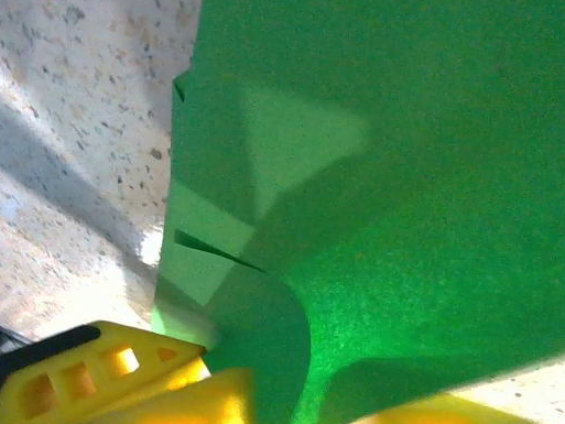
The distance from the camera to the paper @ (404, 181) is 78 millimetres.
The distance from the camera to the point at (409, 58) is 68 millimetres.
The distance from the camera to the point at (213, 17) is 81 millimetres.
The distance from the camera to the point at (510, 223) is 70 millimetres.
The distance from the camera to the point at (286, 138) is 88 millimetres.
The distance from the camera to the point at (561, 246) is 67 millimetres.
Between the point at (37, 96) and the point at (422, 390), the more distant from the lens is the point at (37, 96).
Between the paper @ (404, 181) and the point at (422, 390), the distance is 38 millimetres.
